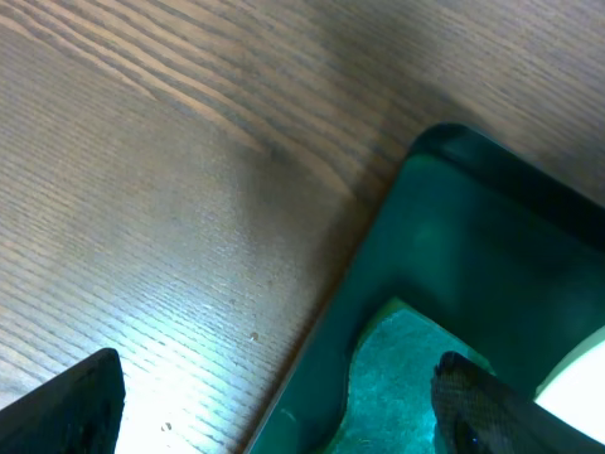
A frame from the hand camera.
**Question:** Using depth, how far is the spot at pixel column 158, row 341 from the spot at pixel column 455, row 149?
**Answer:** Around 217 millimeters, point to point.

**Question:** Kindly provide the distance between the spot at pixel column 163, row 107 and the spot at pixel column 386, row 187.
**Answer:** roughly 146 millimeters

**Question:** camera to the spot at pixel column 158, row 341 distance pls
**Answer:** Approximately 237 millimeters.

